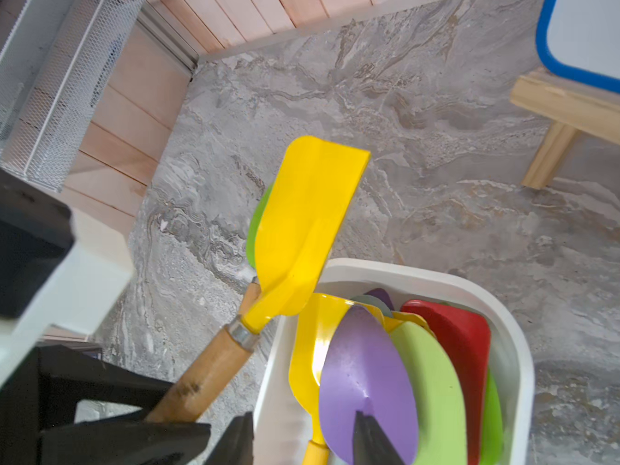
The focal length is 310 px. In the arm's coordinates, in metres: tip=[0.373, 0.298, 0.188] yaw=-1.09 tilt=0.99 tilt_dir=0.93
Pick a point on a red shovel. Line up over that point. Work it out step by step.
Red shovel: pixel (455, 347)
Spot straight below the gripper: (414, 413)
Gap right in the image: about 0.024 m
Gap up in the image: about 0.037 m
Image right, in the arm's axes = (cos(yaw), sin(yaw)) = (cos(-1.09), sin(-1.09)) = (0.462, -0.887)
Image up, in the arm's axes = (-sin(yaw), cos(yaw)) = (0.887, 0.462)
Move = gap right * image right + gap up * image up = 0.024 * (0.462, -0.887) + 0.037 * (0.887, 0.462) = (0.044, -0.004) m
Goal = tip + move = (0.373, 0.298) + (0.044, -0.004) = (0.417, 0.294) m
Length of the move = sqrt(0.044^2 + (-0.004)^2) = 0.044 m
Lined up before moving (within 0.02 m)? 0.044 >= 0.02, so no
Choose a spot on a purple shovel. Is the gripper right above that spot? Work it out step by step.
Purple shovel: pixel (364, 380)
Spot straight below the gripper: (414, 413)
Gap right in the image: about -0.022 m
Gap up in the image: about 0.017 m
Image right, in the arm's axes = (cos(yaw), sin(yaw)) = (cos(-1.09), sin(-1.09)) = (0.462, -0.887)
Image up, in the arm's axes = (-sin(yaw), cos(yaw)) = (0.887, 0.462)
Move = gap right * image right + gap up * image up = -0.022 * (0.462, -0.887) + 0.017 * (0.887, 0.462) = (0.005, 0.027) m
Goal = tip + move = (0.373, 0.298) + (0.005, 0.027) = (0.378, 0.325) m
Length of the move = sqrt(0.005^2 + 0.027^2) = 0.027 m
Lined up (within 0.02 m)? 0.027 >= 0.02, so no
